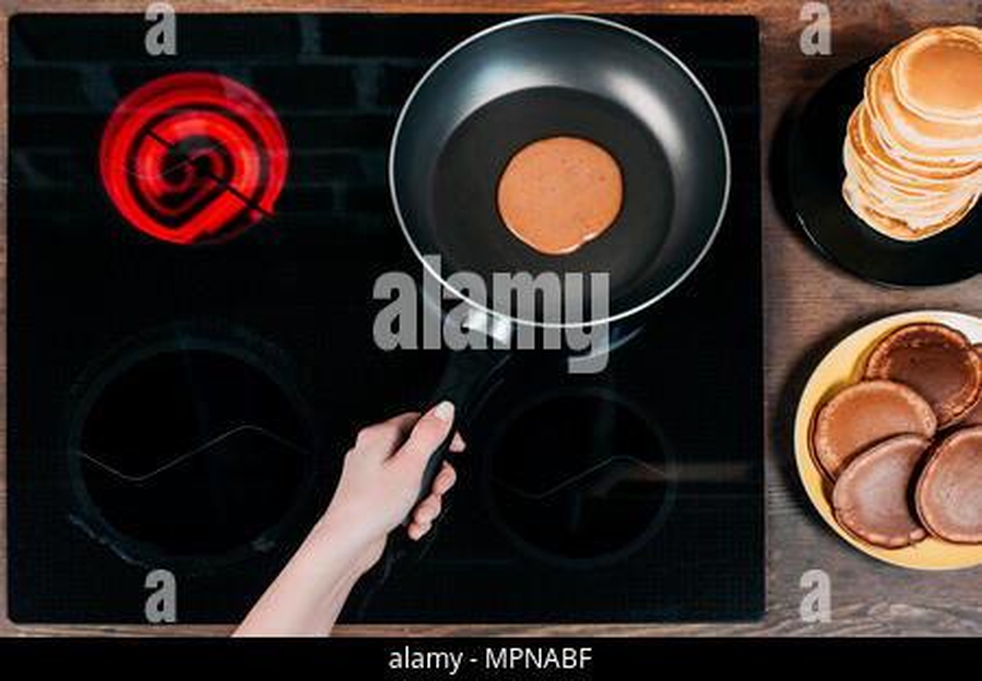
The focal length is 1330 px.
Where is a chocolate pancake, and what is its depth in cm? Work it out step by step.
Position in the image: (867, 422)
Endpoints: (812, 444), (921, 398)
Size in pixels = √((921 - 812)² + (444 - 398)²) = 118 px
Real size ≈ 8.8 cm
Depth = focal length · real size / size in pixels = 1330 · 8.8 / 118 = 99.2 cm
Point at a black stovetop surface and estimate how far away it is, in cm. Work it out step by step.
Position in the image: (302, 367)
Endpoints: (14, 276), (760, 466)
Size in pixels = √((760 - 14)² + (466 - 276)²) = 770 px
Real size ≈ 59.7 cm
Depth = focal length · real size / size in pixels = 1330 · 59.7 / 770 = 103.1 cm
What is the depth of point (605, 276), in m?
1.019
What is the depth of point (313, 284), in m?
1.035
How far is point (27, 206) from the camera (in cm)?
104.3
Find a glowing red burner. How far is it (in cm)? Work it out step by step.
Position in the image: (193, 158)
Endpoints: (101, 160), (286, 158)
Size in pixels = √((286 - 101)² + (160 - 158)²) = 185 px
Real size ≈ 14.7 cm
Depth = focal length · real size / size in pixels = 1330 · 14.7 / 185 = 105.7 cm
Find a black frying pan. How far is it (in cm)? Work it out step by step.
Position in the image: (524, 112)
Endpoints: (428, 269), (681, 64)
Size in pixels = √((681 - 428)² + (269 - 64)²) = 326 px
Real size ≈ 25.1 cm
Depth = focal length · real size / size in pixels = 1330 · 25.1 / 326 = 102.4 cm
